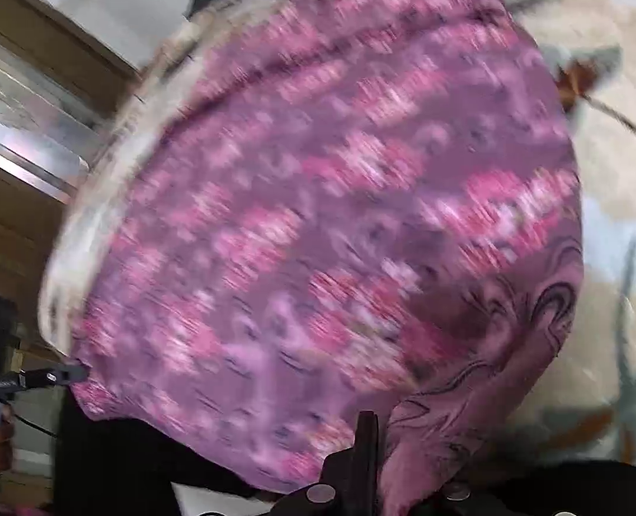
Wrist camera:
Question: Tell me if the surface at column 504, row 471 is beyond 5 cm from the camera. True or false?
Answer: True

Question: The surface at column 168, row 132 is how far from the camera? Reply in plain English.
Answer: Maybe 45.0 cm.

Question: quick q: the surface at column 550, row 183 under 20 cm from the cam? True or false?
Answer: True

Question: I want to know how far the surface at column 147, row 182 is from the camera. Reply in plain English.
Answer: About 40.1 cm.

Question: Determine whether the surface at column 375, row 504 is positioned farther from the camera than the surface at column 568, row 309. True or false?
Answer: False

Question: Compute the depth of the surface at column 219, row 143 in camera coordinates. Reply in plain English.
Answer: Estimated at 33.0 cm.

